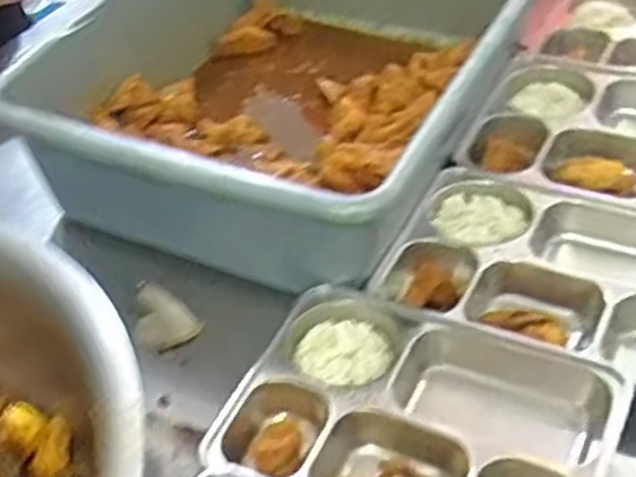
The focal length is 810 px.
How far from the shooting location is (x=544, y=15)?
1238mm

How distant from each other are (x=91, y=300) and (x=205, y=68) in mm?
645

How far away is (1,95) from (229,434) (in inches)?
17.33

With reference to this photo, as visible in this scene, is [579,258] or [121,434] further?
[579,258]

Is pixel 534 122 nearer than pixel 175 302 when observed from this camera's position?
No

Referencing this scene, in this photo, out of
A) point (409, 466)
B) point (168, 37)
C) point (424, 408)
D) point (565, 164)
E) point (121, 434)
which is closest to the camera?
point (121, 434)

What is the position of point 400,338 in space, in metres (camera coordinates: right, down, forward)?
(0.075, 0.095, 0.769)

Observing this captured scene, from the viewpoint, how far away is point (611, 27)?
126.9cm

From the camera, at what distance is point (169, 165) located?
0.74 metres

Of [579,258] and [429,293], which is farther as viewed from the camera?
[579,258]

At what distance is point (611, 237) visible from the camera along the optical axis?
2.967 ft

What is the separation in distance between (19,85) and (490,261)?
0.54 metres

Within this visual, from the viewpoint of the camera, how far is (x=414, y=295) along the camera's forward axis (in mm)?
802

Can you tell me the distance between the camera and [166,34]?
1181 mm

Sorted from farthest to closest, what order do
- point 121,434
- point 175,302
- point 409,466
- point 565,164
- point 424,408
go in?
point 565,164
point 175,302
point 424,408
point 409,466
point 121,434

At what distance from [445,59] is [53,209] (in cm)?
54.9

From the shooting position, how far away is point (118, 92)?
3.328 ft

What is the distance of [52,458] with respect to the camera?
2.048 feet

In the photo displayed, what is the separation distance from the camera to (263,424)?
2.313 feet

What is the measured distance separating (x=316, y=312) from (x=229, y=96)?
1.692 ft

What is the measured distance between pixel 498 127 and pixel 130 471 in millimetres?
696

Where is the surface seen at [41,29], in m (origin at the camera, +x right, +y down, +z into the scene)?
(-0.404, -0.303, 1.181)

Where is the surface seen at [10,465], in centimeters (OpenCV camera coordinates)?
(-25.5, 18.8, 63.2)
